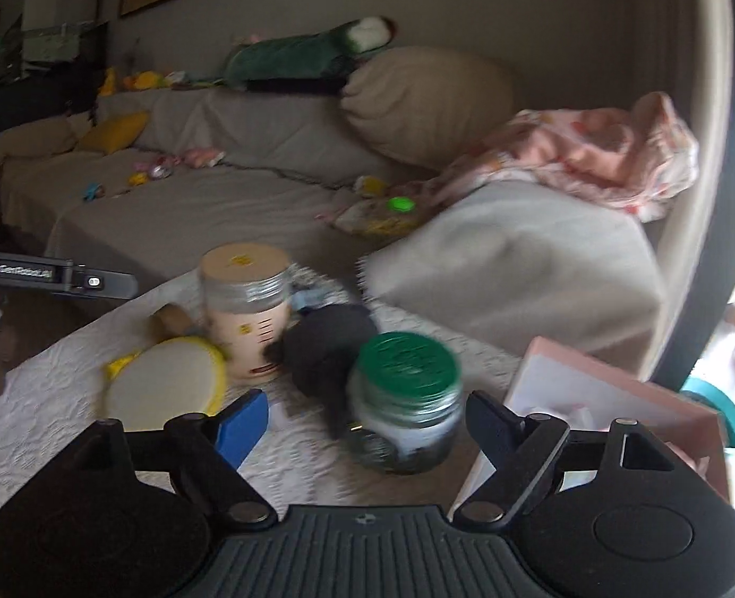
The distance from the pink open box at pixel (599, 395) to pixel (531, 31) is 1073 mm.
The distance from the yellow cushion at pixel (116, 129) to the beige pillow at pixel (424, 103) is 1392 mm.
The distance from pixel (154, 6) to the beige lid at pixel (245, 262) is 2227 mm.
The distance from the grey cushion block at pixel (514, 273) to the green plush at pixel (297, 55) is 936 mm.
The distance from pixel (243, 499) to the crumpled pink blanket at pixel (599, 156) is 580 mm.
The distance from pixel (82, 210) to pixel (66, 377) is 868 mm.
